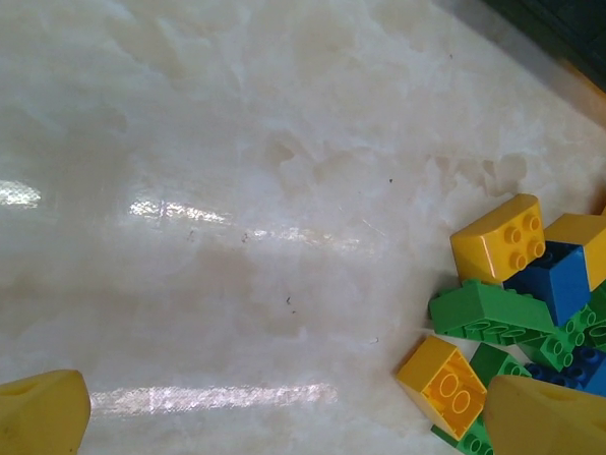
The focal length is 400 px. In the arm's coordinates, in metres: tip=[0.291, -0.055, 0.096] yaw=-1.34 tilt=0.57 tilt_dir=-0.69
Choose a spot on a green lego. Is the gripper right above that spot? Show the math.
Green lego: pixel (478, 310)
Where the gripper would land: (195, 307)
Gap right in the image ≈ 0.133 m
Gap up in the image ≈ -0.010 m
Image right, in the arm's axes = (cos(yaw), sin(yaw)) = (cos(-1.34), sin(-1.34)) = (0.229, -0.973)
Image up, in the arm's axes = (-sin(yaw), cos(yaw)) = (0.973, 0.229)
Move = gap right × image right + gap up × image up = 0.133 × (0.229, -0.973) + (-0.010) × (0.973, 0.229) = (0.021, -0.132) m
Target = tip + move = (0.291, -0.055) + (0.021, -0.132) = (0.312, -0.187) m
Distance to move = √(0.021² + (-0.132)²) = 0.134 m
Lined up (within 0.02 m)? 0.134 ≥ 0.02, so no
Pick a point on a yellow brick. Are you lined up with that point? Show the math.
Yellow brick: pixel (503, 241)
Where the gripper would land: (195, 307)
Gap right in the image ≈ 0.163 m
Gap up in the image ≈ 0.023 m
Image right, in the arm's axes = (cos(yaw), sin(yaw)) = (cos(-1.34), sin(-1.34)) = (0.229, -0.973)
Image up, in the arm's axes = (-sin(yaw), cos(yaw)) = (0.973, 0.229)
Move = gap right × image right + gap up × image up = 0.163 × (0.229, -0.973) + 0.023 × (0.973, 0.229) = (0.060, -0.153) m
Target = tip + move = (0.291, -0.055) + (0.060, -0.153) = (0.351, -0.208) m
Distance to move = √(0.060² + (-0.153)²) = 0.164 m
Lined up (within 0.02 m)? 0.164 ≥ 0.02, so no
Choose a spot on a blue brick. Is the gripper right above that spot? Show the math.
Blue brick: pixel (555, 277)
Where the gripper would land: (195, 307)
Gap right in the image ≈ 0.195 m
Gap up in the image ≈ 0.003 m
Image right, in the arm's axes = (cos(yaw), sin(yaw)) = (cos(-1.34), sin(-1.34)) = (0.229, -0.973)
Image up, in the arm's axes = (-sin(yaw), cos(yaw)) = (0.973, 0.229)
Move = gap right × image right + gap up × image up = 0.195 × (0.229, -0.973) + 0.003 × (0.973, 0.229) = (0.048, -0.189) m
Target = tip + move = (0.291, -0.055) + (0.048, -0.189) = (0.339, -0.244) m
Distance to move = √(0.048² + (-0.189)²) = 0.195 m
Lined up (within 0.02 m)? 0.195 ≥ 0.02, so no
